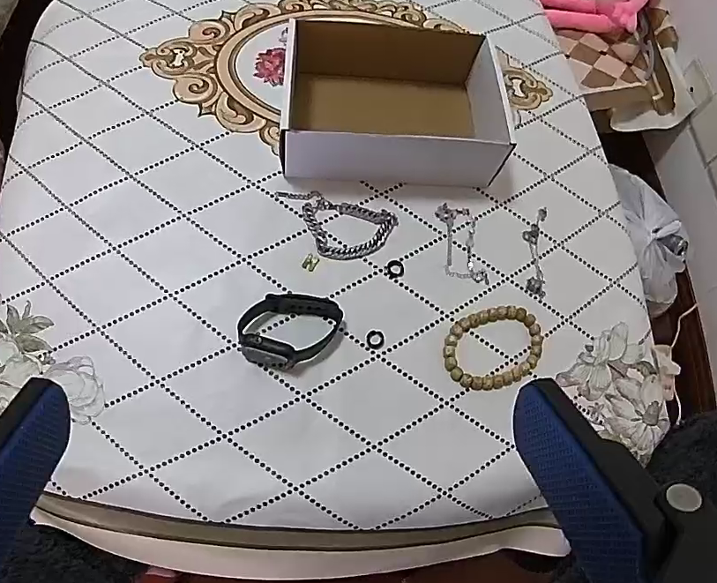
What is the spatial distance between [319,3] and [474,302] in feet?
1.15

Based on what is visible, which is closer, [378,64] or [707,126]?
[378,64]

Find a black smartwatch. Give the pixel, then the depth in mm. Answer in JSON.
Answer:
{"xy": [289, 331], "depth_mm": 405}

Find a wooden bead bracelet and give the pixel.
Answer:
(491, 347)

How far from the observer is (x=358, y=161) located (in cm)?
41.8

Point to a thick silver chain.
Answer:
(347, 227)

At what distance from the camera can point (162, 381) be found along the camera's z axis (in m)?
0.38

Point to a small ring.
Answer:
(377, 339)

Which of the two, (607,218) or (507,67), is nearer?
(607,218)

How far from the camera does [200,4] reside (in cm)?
50.1

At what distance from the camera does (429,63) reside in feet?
1.54

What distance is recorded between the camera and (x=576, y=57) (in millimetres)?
847

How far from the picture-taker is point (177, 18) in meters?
0.49

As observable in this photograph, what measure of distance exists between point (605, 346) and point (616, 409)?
56 millimetres

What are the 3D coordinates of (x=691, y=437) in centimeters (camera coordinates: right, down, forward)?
(29.2, 13.3, 39.6)

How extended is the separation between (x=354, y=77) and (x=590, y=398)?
1.178ft

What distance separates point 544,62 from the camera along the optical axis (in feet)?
1.75

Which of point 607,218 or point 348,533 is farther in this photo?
point 607,218

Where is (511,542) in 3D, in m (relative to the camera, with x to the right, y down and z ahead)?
(0.133, 0.214, 0.413)

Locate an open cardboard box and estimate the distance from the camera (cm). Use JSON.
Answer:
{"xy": [393, 153], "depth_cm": 40.7}

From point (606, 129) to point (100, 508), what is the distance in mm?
952

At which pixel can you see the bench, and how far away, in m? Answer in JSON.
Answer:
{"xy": [142, 243], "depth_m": 0.411}

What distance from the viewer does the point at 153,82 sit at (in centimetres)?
46.2
